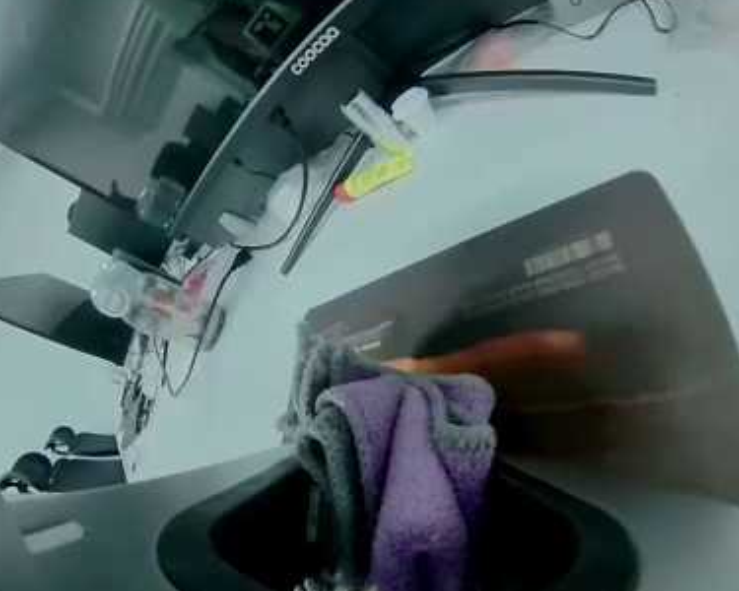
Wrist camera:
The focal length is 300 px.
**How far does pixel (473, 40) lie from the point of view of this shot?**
~22 cm

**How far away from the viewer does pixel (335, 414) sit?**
~8 cm

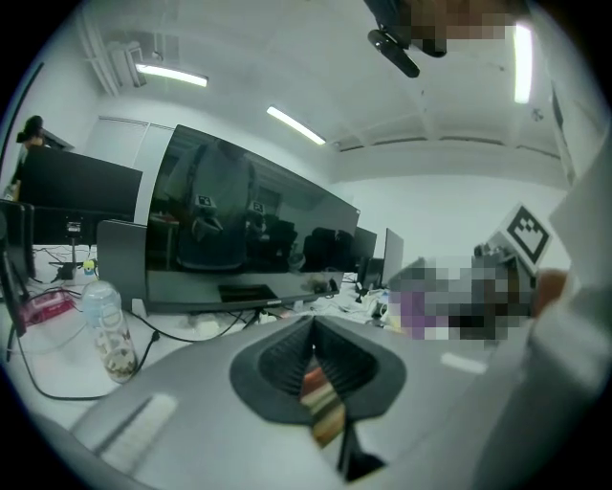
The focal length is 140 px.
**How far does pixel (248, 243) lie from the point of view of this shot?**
~31 cm

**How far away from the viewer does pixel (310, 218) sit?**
~41 cm

